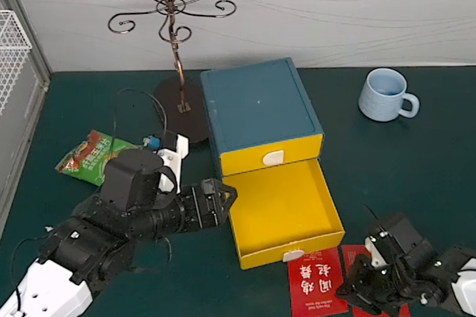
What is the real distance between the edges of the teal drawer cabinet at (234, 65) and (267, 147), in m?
0.200
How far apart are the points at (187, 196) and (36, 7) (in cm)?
70.1
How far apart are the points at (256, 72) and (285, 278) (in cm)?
39.5
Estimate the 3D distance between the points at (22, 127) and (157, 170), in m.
0.754
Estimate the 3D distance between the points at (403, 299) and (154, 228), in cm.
39.4
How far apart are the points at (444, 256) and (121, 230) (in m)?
0.434
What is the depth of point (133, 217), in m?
0.561
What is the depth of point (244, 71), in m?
0.928
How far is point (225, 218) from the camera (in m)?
0.679
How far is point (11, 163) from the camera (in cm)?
111.3
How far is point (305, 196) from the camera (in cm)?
91.7
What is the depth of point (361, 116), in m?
1.158
